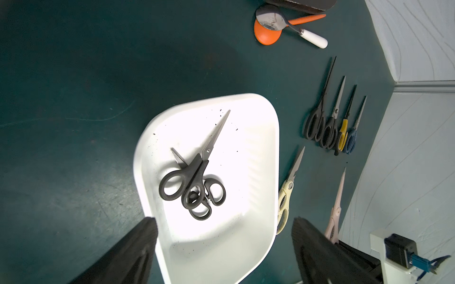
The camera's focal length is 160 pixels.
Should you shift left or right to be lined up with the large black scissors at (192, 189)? Left
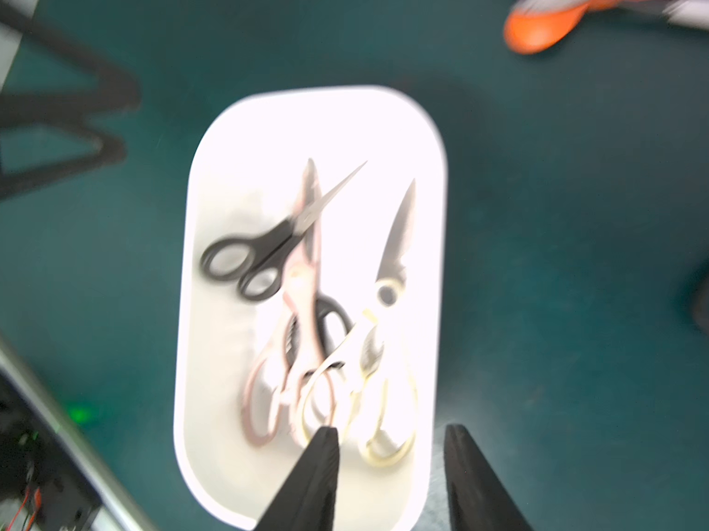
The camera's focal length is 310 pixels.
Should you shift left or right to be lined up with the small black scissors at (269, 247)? Left
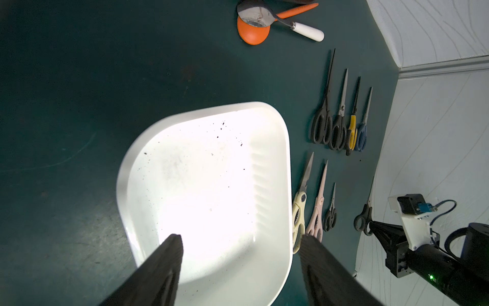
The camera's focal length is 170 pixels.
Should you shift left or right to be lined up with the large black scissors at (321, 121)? Right
